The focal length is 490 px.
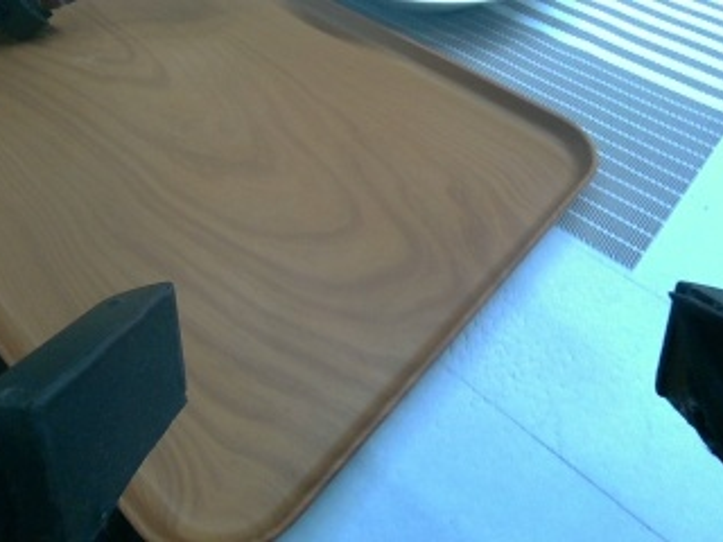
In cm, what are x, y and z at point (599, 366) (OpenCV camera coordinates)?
(9.7, 3.9, 19.7)

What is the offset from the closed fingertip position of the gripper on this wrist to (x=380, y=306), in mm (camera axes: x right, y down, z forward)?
(-4, 8, 94)

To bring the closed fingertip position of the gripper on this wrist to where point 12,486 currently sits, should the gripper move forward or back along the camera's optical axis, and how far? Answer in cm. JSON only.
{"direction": "back", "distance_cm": 5.4}

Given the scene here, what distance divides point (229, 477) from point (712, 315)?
5.89 inches

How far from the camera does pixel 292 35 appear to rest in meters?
0.32

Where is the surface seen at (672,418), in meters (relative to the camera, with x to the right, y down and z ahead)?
(0.120, 0.057, 0.185)

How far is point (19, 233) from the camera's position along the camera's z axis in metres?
0.23

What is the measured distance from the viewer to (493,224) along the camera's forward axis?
0.759 feet

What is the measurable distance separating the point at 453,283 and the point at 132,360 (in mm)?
157

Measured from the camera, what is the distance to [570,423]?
0.18 m

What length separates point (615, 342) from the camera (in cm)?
20.3

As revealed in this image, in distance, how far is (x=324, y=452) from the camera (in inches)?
6.79

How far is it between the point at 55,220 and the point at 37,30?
16.4 centimetres

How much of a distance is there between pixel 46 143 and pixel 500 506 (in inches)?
10.80

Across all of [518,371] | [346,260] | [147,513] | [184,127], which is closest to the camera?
[147,513]

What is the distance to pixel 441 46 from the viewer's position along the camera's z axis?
319 mm

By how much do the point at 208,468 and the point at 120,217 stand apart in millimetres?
126

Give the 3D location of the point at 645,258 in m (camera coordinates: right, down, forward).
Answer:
(0.134, -0.006, 0.228)

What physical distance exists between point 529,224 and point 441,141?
68 mm

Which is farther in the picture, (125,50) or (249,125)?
(125,50)

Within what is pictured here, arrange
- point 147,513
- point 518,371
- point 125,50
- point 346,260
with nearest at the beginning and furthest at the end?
point 147,513 → point 518,371 → point 346,260 → point 125,50

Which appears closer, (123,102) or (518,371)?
(518,371)

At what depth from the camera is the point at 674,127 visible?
0.927 feet

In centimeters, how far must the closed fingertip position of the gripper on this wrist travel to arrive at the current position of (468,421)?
9.2

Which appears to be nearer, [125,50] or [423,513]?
[423,513]

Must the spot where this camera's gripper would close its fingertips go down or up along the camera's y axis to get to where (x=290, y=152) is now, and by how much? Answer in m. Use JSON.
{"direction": "up", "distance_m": 0.068}

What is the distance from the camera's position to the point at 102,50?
1.002 feet
